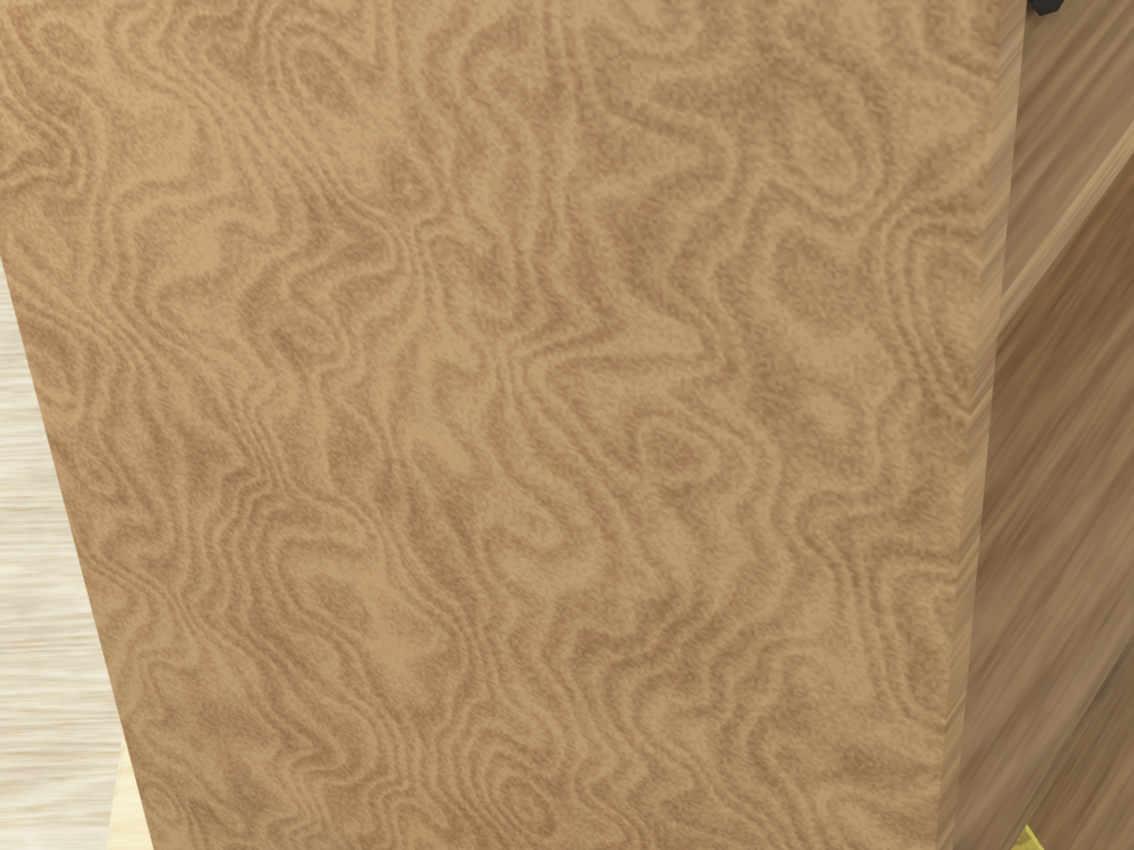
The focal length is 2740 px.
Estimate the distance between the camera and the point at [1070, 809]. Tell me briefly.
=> Roughly 80.9 cm from the viewpoint.
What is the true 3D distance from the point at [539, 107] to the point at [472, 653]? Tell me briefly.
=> ~15.9 cm
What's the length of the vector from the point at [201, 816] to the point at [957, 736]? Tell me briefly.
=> 25.4 cm or so.
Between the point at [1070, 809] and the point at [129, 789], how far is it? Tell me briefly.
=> Somewhere around 28.5 cm.
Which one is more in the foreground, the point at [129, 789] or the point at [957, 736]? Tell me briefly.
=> I'd say the point at [957, 736].
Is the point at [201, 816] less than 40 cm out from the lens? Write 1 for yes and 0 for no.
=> 0
